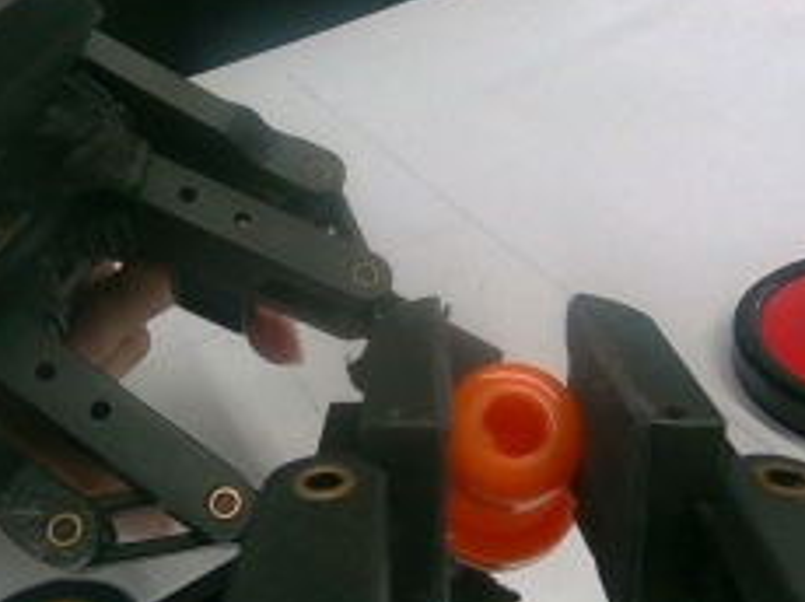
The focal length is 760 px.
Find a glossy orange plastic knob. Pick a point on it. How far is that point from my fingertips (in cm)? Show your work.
Where the fingertips would meet: at (500, 362), depth ≈ 11.2 cm
Glossy orange plastic knob: at (516, 414), depth ≈ 9.5 cm
Ahead = object depth − fingertip depth = 9.5 − 11.2 = -1.7 cm
Right of the fingertips ≈ 0.1 cm
Down from the fingertips ≈ 0.6 cm
Straight-line distance = √(ahead² + right² + down²) = √((-1.7)² + 0.1² + 0.6²) = 1.8 cm
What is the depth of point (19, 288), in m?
0.118
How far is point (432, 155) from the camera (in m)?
0.344
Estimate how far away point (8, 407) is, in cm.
11.3
